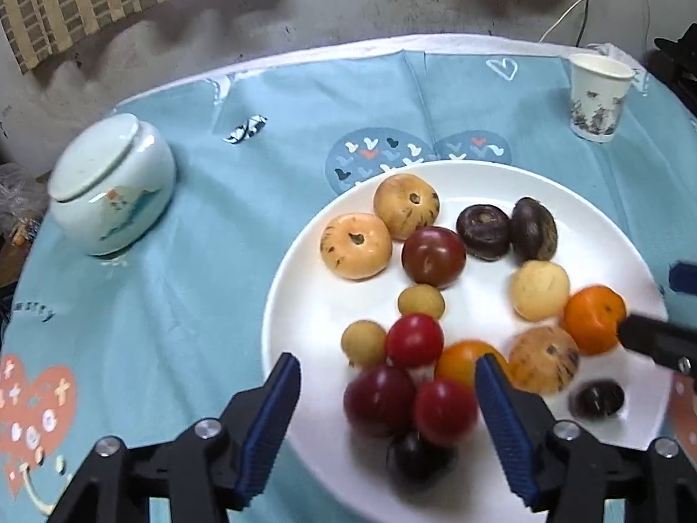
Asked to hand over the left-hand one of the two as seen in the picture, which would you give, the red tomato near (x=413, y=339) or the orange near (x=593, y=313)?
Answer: the red tomato
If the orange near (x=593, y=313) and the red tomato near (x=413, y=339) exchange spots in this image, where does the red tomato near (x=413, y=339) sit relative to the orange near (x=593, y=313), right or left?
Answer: right
